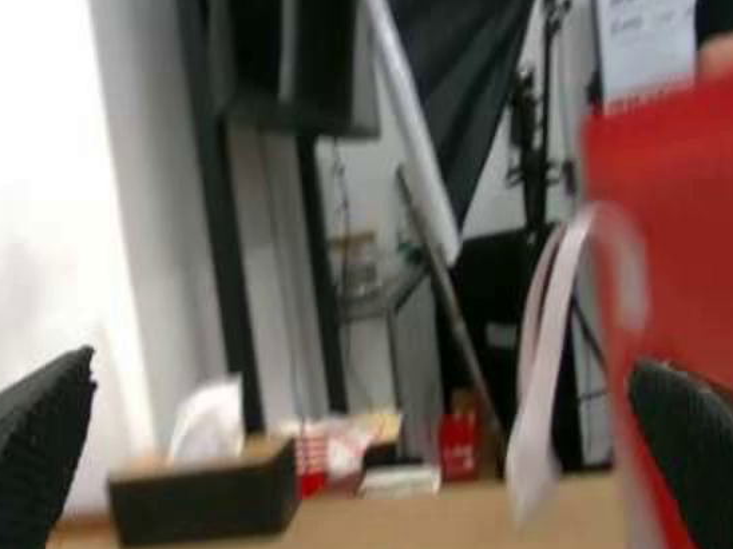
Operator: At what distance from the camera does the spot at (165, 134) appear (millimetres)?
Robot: 1002 millimetres
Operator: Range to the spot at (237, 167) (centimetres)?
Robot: 111.4 centimetres
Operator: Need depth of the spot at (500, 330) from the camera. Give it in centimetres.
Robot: 270.9 centimetres
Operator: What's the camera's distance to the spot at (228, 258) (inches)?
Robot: 39.4 inches
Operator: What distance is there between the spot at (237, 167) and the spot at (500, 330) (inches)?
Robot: 70.8 inches
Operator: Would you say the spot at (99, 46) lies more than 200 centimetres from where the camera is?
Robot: no
